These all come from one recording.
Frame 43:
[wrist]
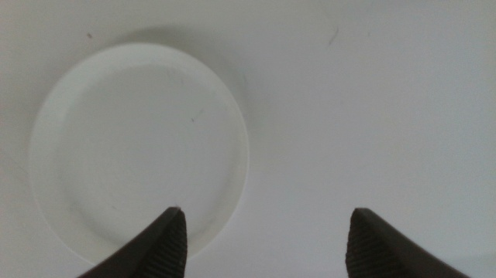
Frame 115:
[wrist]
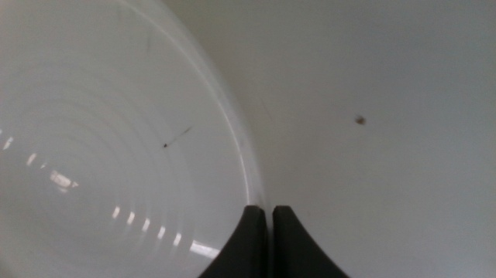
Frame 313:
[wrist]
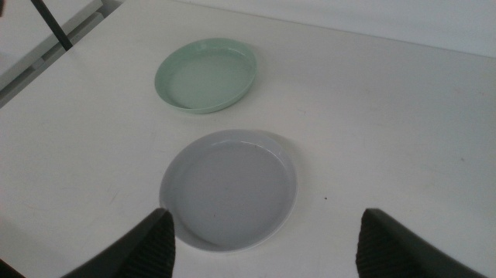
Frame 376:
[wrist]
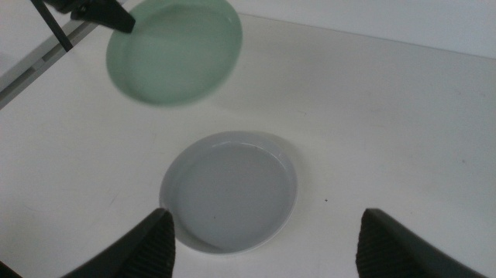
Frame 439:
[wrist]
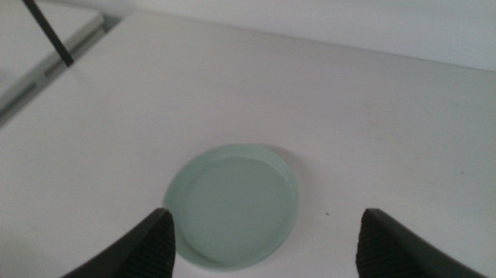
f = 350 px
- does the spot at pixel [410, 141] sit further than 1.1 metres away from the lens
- No.
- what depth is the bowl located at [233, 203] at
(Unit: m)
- 0.477 metres.
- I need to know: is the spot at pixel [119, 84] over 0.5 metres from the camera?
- Yes.
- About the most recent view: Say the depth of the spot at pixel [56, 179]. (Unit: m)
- 0.572 metres.
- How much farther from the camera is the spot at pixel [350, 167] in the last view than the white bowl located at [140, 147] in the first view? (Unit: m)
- 0.191 metres.
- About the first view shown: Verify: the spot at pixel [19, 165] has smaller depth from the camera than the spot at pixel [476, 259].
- No.
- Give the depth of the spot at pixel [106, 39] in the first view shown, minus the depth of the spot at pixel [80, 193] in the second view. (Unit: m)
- 0.156 metres.
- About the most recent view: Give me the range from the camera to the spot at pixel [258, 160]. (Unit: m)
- 0.514 metres.
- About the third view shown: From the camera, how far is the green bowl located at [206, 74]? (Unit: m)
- 0.632 metres.
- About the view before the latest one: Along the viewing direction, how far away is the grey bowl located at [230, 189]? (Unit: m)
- 0.475 metres.
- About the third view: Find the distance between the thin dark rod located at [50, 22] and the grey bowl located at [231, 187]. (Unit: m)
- 0.561 metres.
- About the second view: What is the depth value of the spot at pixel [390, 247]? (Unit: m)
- 0.135 metres.
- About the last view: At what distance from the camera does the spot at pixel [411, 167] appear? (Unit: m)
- 0.467 metres.
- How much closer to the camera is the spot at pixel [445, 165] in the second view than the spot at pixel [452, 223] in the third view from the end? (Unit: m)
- 0.277 metres.
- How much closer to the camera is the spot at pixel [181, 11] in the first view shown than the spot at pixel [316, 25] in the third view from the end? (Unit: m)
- 0.378 metres.
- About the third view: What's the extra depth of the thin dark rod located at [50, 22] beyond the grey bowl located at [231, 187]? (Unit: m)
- 0.260 metres.
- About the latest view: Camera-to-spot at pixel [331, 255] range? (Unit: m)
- 0.413 metres.
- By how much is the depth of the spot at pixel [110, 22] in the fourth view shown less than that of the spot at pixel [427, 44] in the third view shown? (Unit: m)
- 0.153 metres.
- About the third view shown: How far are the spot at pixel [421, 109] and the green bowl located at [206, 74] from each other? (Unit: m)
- 0.355 metres.
